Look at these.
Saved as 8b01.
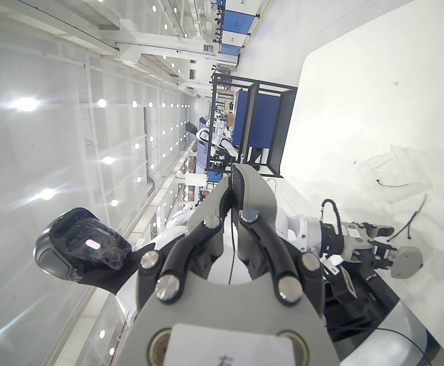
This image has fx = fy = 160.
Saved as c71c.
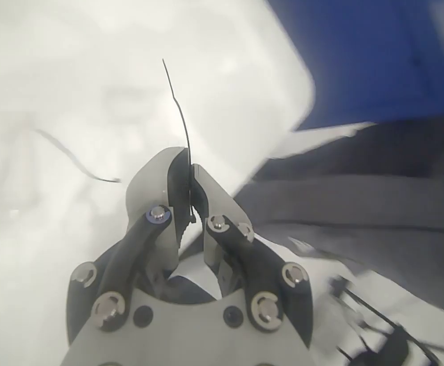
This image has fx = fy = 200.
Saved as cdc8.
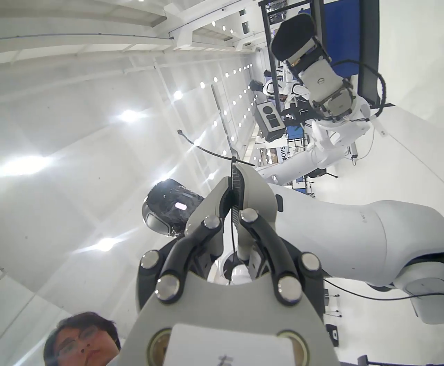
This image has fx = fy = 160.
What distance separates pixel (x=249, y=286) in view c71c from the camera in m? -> 0.07
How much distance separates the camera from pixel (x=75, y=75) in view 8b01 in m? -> 2.70
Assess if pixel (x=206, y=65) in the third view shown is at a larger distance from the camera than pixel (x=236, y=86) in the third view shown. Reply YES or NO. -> NO.
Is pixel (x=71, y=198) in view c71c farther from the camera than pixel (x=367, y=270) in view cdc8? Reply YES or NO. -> NO.
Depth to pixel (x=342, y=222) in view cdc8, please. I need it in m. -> 0.41
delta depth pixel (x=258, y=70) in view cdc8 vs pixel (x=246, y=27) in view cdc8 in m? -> 1.30
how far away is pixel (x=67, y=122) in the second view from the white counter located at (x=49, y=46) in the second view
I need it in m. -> 0.08
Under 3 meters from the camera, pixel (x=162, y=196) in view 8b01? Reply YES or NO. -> NO.
